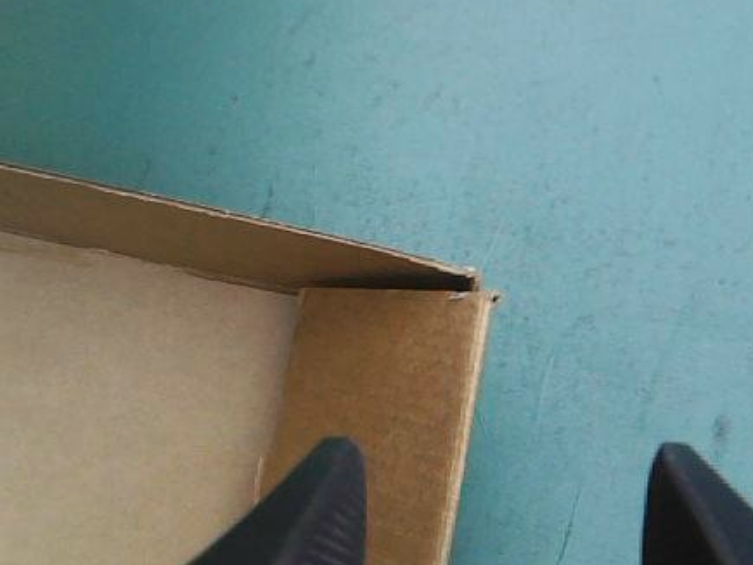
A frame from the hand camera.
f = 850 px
How far does the hand need to go straight ahead to be even with the box located at (x=154, y=352)? Roughly is fine. Say it as you would aloud. Nineteen centimetres
The box located at (x=154, y=352) — left of the gripper or not? Write 1 for yes and 0 for no. 1
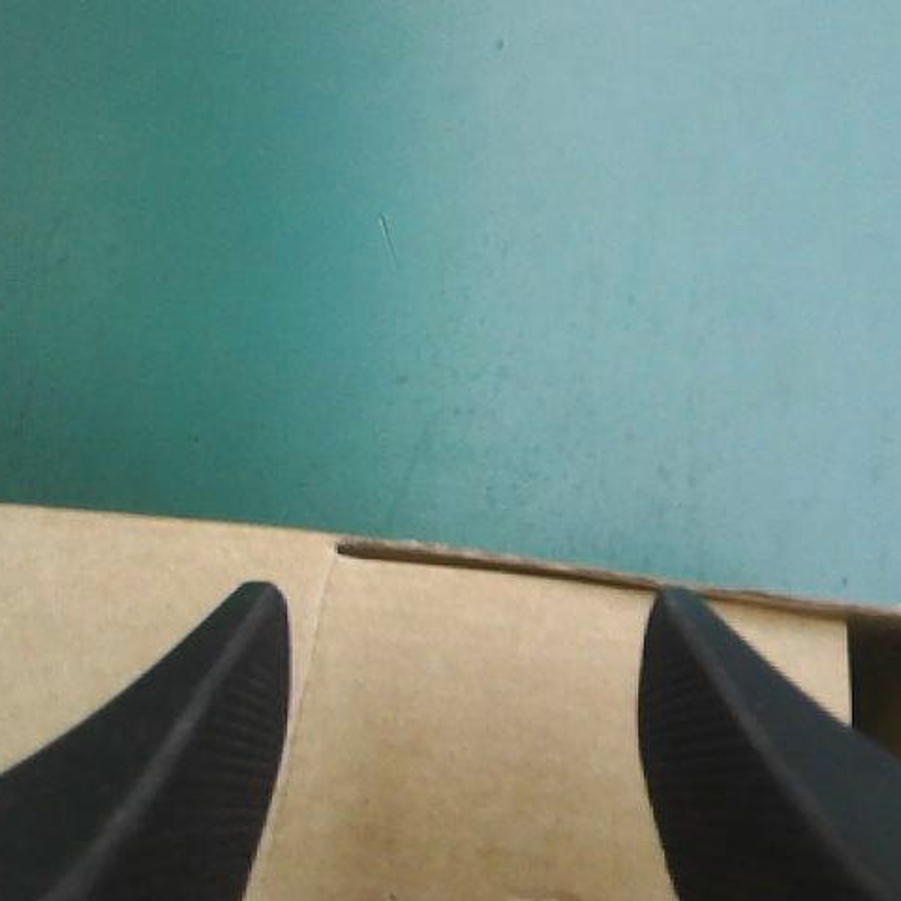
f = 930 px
How far does the hand need to go straight ahead to be even with the box located at (x=462, y=761)? Roughly is fine. Say it as you would aloud. Three centimetres
